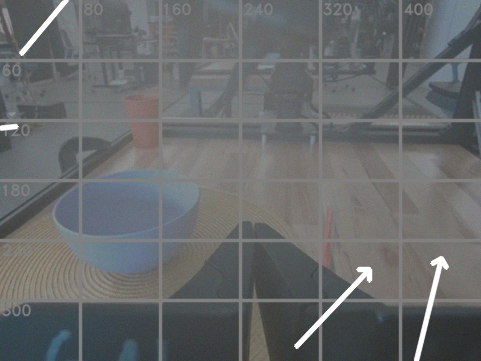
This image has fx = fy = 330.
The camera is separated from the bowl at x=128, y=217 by 39.8 cm.
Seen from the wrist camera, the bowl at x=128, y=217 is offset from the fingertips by 13.4 cm left.
